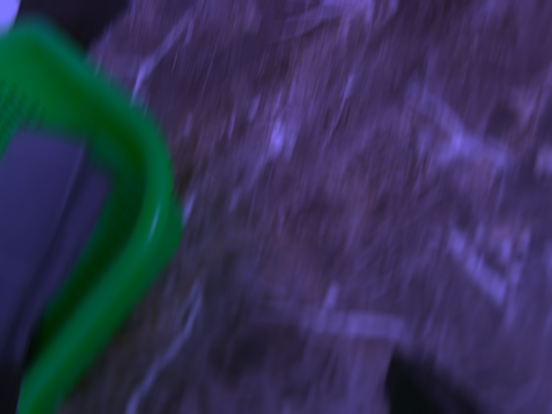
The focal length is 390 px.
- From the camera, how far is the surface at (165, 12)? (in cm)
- about 37.5 centimeters
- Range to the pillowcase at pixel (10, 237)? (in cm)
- about 29.8 centimeters
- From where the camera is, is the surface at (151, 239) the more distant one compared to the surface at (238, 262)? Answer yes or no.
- no
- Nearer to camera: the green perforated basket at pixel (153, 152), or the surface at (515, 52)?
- the green perforated basket at pixel (153, 152)
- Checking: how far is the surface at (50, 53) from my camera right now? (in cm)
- about 27.0 centimeters
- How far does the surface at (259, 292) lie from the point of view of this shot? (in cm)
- about 28.4 centimeters
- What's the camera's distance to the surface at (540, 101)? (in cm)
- about 26.8 centimeters
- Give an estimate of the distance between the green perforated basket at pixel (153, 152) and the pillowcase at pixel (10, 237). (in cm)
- about 16.6 centimeters
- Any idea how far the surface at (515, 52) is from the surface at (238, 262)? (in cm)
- about 22.8 centimeters
